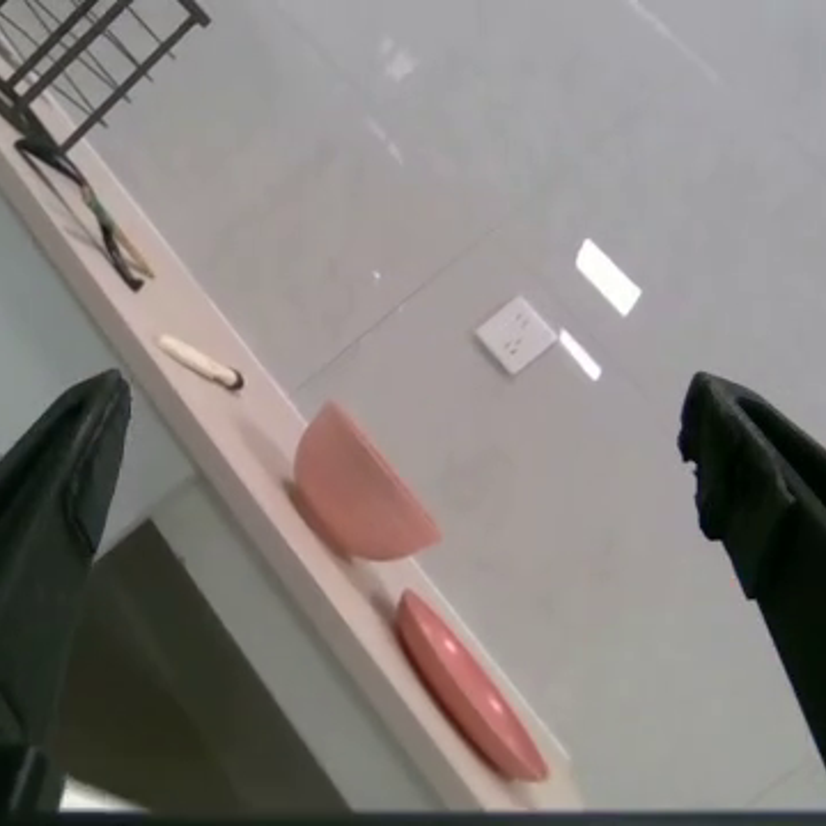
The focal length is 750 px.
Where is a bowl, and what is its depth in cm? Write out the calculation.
Position in the image: (363, 489)
Edge pixels: (301, 435), (402, 557)
Size in the image = sqrt((402 - 301)**2 + (557 - 435)**2) = 158 px
True size ~ 12.5 cm
Distance from the camera = focal length * true size / size in the image = 750 * 12.5 / 158 = 59.3 cm
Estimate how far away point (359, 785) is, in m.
0.440
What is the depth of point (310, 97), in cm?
122.8
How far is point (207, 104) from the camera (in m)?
1.276
